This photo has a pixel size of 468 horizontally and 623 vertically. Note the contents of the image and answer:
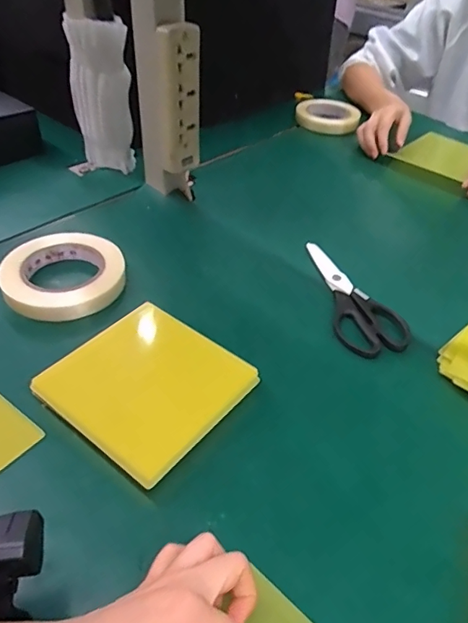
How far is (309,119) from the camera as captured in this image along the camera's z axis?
2.828 feet

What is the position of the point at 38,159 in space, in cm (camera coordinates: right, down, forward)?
(-28.3, -22.1, 71.6)

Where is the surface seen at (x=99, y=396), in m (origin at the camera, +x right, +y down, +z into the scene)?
(-0.115, 0.073, 0.430)

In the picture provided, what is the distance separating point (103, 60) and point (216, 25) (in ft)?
1.068

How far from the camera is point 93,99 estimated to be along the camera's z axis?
0.626 meters

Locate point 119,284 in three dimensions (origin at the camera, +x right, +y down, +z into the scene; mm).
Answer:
(-117, -28, 502)

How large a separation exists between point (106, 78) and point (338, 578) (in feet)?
1.941

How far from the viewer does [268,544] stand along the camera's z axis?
0.342 metres

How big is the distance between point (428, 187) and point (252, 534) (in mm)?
636

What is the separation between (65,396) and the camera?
420mm

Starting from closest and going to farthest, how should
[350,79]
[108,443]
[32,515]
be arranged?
[32,515]
[108,443]
[350,79]

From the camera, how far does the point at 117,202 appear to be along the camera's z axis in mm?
645

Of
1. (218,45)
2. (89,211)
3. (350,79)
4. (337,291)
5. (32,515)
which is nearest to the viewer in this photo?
(32,515)

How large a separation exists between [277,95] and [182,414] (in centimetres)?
79.1

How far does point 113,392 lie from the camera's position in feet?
1.417

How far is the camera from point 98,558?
1.117 ft

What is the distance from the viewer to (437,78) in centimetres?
94.9

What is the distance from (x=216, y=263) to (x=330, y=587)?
414 mm

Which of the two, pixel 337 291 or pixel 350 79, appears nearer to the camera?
pixel 337 291

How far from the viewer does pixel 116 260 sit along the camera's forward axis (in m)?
0.516

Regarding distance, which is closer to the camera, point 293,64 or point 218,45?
point 218,45

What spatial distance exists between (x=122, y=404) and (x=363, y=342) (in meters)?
0.237

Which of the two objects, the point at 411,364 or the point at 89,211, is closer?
the point at 411,364
